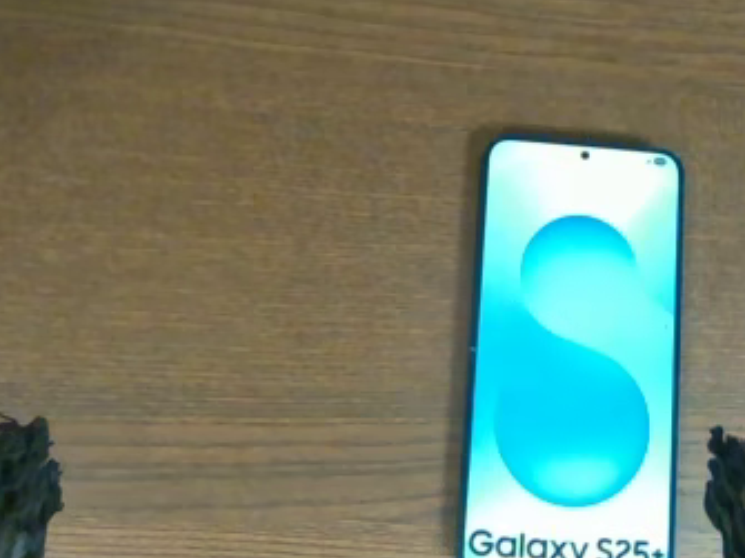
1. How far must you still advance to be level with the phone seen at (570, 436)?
The phone seen at (570, 436): 0.125 metres.
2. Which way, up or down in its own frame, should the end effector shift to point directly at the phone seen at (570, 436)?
It's down in the gripper's frame.
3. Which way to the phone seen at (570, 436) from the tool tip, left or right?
Right, I think.
